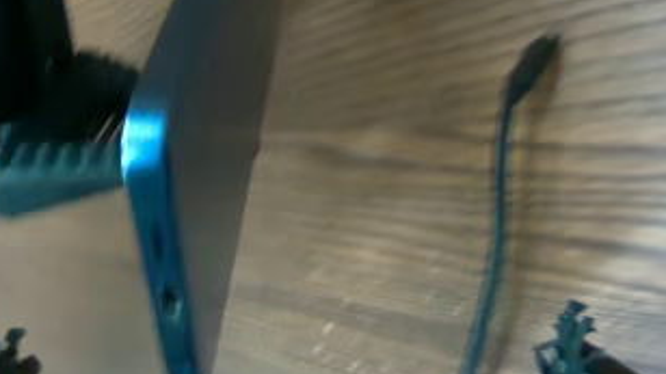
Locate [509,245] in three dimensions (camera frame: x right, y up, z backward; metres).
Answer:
(0.060, -0.020, -0.250)

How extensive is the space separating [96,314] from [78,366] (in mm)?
36

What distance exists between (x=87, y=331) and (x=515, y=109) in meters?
0.311

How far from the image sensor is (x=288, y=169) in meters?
0.329

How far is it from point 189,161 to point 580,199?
153 mm

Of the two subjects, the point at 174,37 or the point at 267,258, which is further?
the point at 267,258

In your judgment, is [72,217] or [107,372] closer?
[107,372]

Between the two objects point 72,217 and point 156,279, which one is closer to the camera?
point 156,279

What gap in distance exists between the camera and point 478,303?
0.255 m

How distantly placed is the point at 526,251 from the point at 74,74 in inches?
6.45

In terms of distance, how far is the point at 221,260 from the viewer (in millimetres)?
157

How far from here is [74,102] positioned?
220 mm

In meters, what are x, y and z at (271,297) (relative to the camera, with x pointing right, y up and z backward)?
(-0.029, -0.050, -0.327)

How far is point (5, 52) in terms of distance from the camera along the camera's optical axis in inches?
8.17

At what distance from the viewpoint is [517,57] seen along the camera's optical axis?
254 mm

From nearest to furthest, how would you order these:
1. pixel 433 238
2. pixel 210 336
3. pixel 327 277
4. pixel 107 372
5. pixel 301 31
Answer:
1. pixel 210 336
2. pixel 433 238
3. pixel 327 277
4. pixel 301 31
5. pixel 107 372

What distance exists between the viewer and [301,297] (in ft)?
1.031

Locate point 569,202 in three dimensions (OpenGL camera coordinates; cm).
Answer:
(7.7, -0.4, -23.6)

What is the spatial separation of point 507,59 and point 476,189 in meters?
0.048

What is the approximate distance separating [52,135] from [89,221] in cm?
25.9

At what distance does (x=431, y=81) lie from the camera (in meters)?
0.278

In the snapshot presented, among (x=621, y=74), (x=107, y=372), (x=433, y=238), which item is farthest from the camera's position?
(x=107, y=372)

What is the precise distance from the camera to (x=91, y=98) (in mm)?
224
